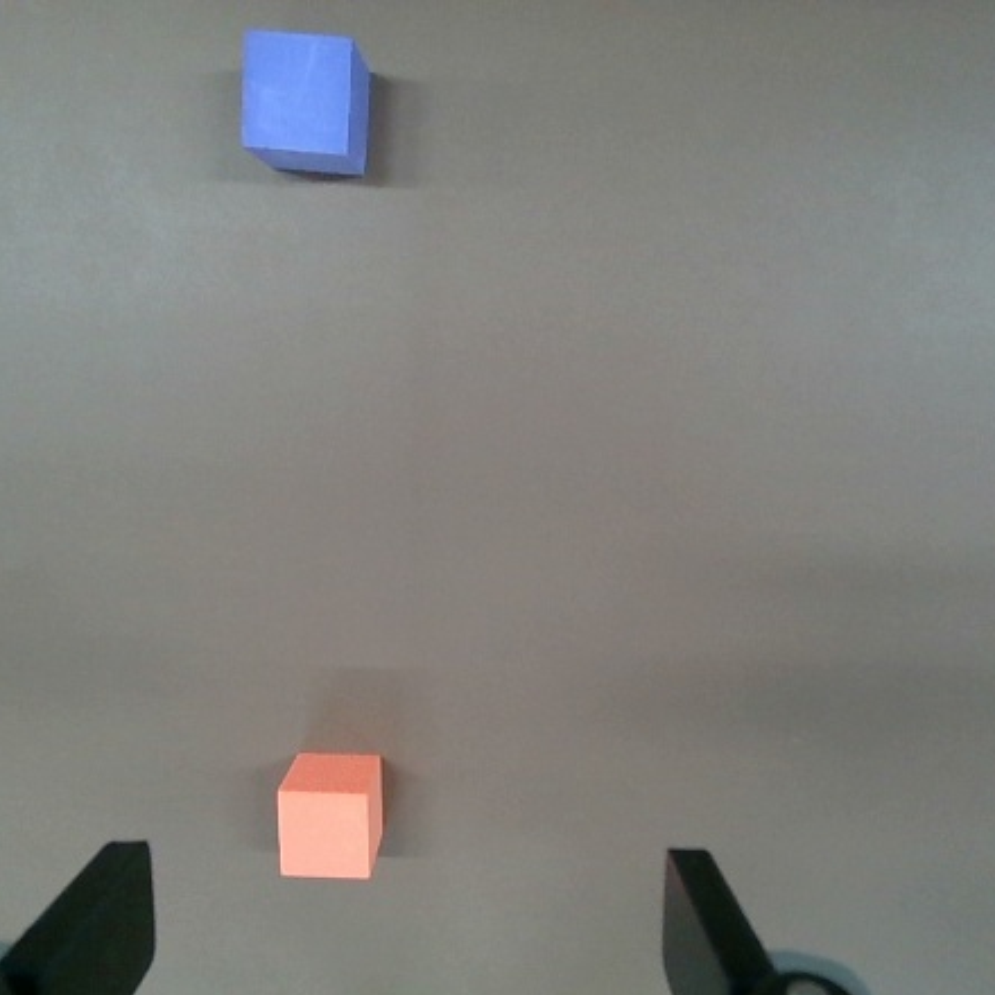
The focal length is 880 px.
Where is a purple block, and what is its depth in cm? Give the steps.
Pixel: (304, 102)
Endpoints: (241, 99), (370, 107)
Apparent size = √((370 - 241)² + (107 - 99)²) = 129 px
Real size ≈ 7.3 cm
Depth = focal length · real size / apparent size = 880 · 7.3 / 129 = 49.8 cm
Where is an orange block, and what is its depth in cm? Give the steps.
Pixel: (329, 817)
Endpoints: (330, 754), (330, 878)
Apparent size = 878 - 754 = 124 px
Real size ≈ 8.3 cm
Depth = focal length · real size / apparent size = 880 · 8.3 / 124 = 58.9 cm
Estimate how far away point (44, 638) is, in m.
0.617
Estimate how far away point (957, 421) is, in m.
0.560
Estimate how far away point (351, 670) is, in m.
0.614
